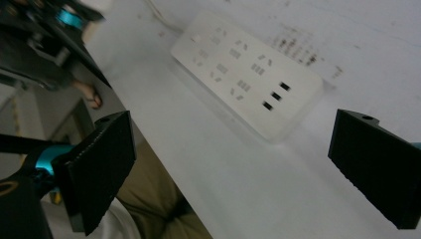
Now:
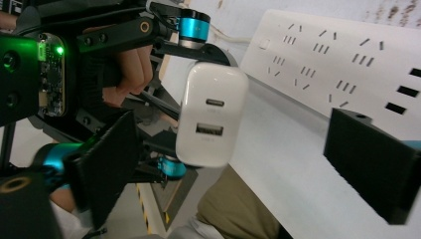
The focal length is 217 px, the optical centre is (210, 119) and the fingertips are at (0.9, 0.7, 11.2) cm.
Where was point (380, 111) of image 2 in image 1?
[260, 106]
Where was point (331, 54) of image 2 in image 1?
[240, 59]
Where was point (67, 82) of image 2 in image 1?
out of view
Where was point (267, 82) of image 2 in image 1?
[190, 69]
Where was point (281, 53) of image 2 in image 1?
[206, 48]
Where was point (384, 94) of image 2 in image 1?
[264, 95]
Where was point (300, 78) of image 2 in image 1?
[216, 72]
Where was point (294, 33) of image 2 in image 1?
[219, 36]
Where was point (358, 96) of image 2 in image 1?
[250, 94]
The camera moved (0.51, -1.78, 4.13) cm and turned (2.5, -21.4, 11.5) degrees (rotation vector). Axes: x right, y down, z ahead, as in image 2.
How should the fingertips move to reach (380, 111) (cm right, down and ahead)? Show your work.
Match in image 1: (260, 106)
Lens distortion: small, but the point shifts too little to triangulate reliably
Depth by eye ≈ 16.8 cm
Right of the camera ≈ 13.4 cm
Down from the camera ≈ -0.6 cm
From the fingertips = (right, down, depth) - fingertips = (13.4, -0.6, 16.8) - (0.9, 0.7, 11.2) = (12.5, -1.3, 5.6) cm
Between the fingers? no
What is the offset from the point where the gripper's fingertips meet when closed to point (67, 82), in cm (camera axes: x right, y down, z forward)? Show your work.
Match in image 1: out of view, so can't triangulate
Depth by eye ≈ 12.7 cm
Right of the camera = (x - centre x) · depth / focal length = (67 - 210) · 12.7 / 217 = -8.4 cm
Down from the camera = (y - centre y) · depth / focal length = (82 - 119) · 12.7 / 217 = -2.2 cm
From the fingertips = (right, down, depth) - fingertips = (-8.4, -2.2, 12.7) - (0.9, 0.7, 11.2) = (-9.3, -2.9, 1.5) cm
Between the fingers? no
